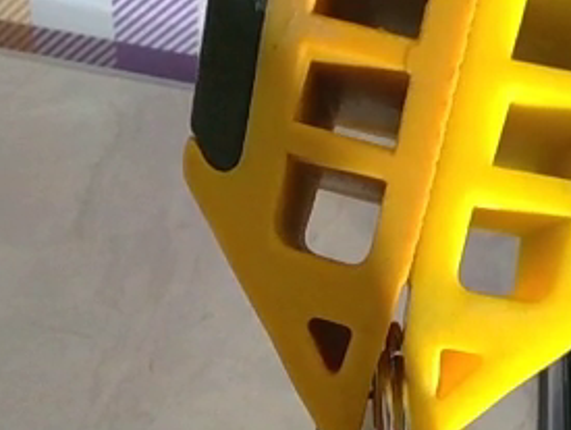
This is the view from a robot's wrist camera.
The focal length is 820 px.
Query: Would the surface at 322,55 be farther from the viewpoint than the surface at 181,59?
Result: no
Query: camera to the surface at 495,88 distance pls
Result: 0.076 meters
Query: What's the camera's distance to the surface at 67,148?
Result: 0.694 meters
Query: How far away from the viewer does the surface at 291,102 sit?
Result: 0.080 meters
